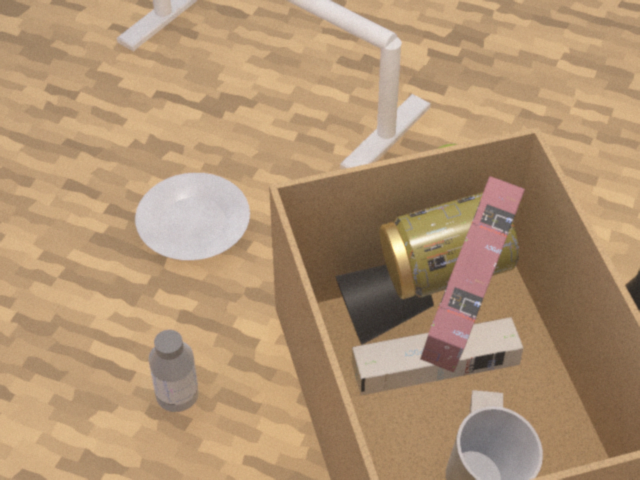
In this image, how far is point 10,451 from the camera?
53.92 inches

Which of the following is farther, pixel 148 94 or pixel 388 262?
pixel 148 94

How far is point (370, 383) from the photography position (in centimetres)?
139.3

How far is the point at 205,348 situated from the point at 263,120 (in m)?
0.368

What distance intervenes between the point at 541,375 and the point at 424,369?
13.7cm

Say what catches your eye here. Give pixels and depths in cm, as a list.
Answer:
- box (407, 367): 139.0 cm
- cup (377, 302): 137.5 cm

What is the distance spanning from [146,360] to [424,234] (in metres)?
0.363

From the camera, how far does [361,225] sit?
1401mm

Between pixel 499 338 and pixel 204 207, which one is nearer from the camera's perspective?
pixel 499 338

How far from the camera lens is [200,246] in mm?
1538

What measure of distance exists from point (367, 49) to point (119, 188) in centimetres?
41.1

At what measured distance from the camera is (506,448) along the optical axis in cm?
132.3

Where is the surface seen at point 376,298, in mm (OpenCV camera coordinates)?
(61, 63, 1375)

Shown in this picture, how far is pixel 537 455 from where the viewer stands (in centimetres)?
127.6

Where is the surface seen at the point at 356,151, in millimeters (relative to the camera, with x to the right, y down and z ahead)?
(47, -114, 1630)

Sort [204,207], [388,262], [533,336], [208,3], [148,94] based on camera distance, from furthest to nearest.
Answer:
1. [208,3]
2. [148,94]
3. [204,207]
4. [533,336]
5. [388,262]

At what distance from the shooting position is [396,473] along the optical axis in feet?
4.421

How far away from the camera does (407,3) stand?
1.829 m
